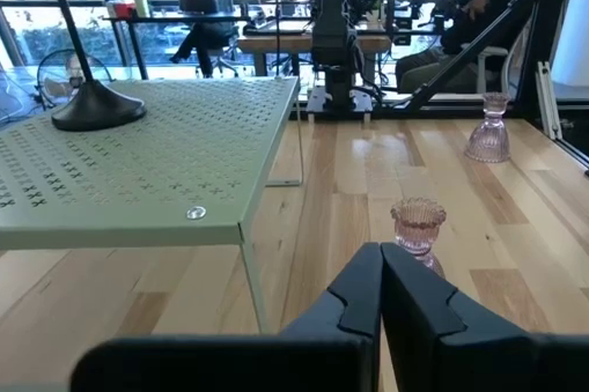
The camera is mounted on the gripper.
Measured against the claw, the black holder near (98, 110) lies left.
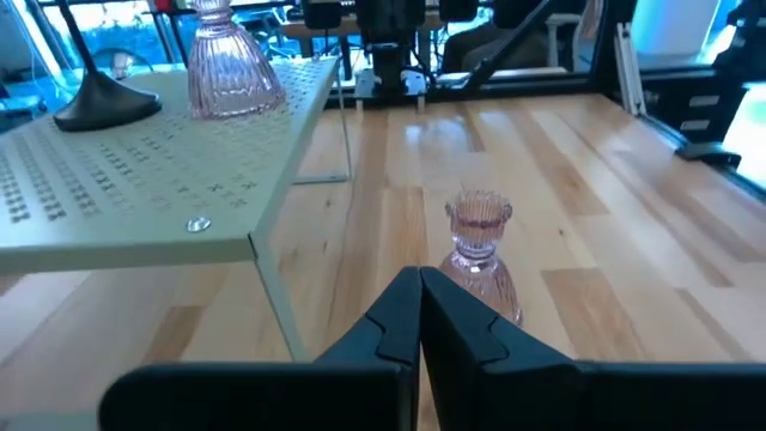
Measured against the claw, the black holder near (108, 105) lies left.
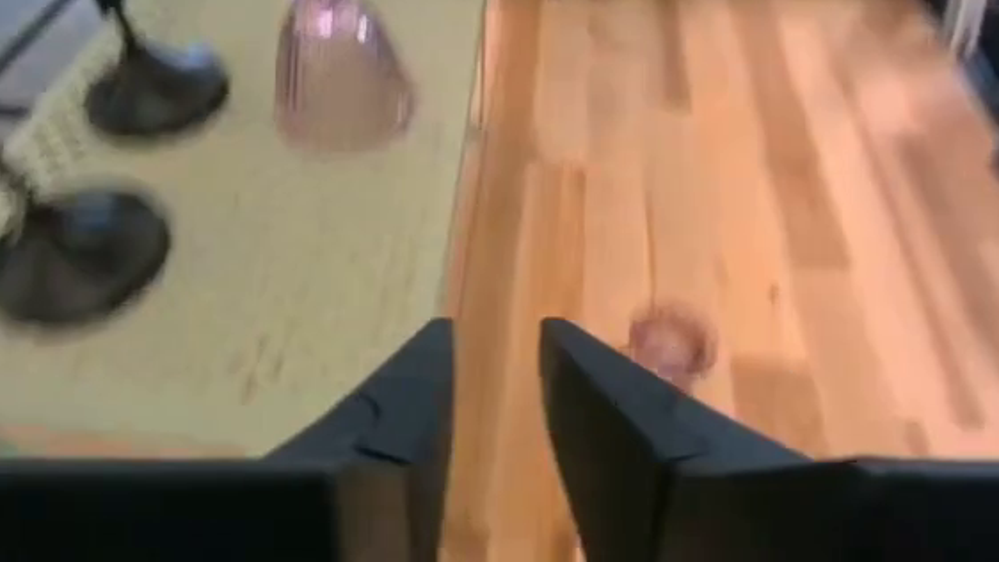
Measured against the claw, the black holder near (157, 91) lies left.
